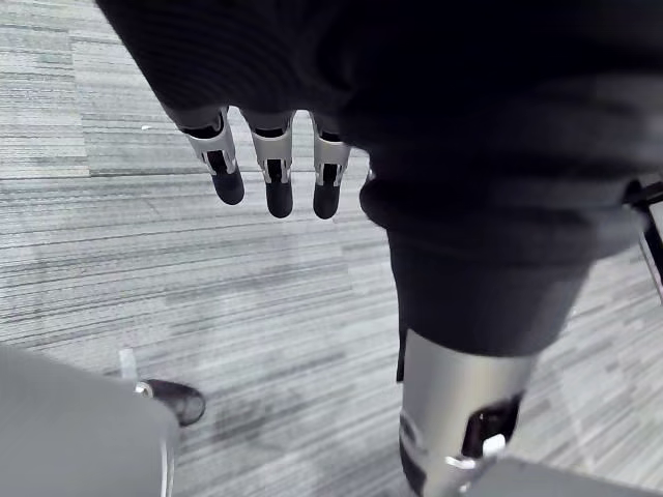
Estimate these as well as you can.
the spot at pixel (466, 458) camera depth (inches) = 3.1
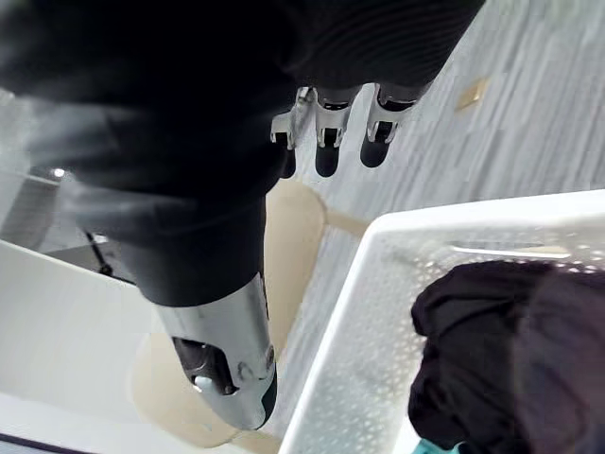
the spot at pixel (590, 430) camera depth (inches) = 6.8
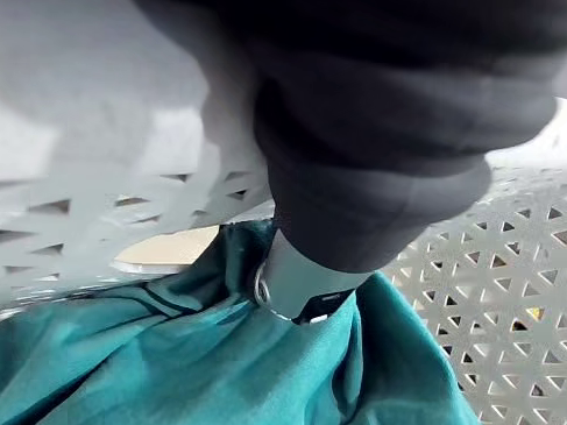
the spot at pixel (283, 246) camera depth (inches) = 3.2
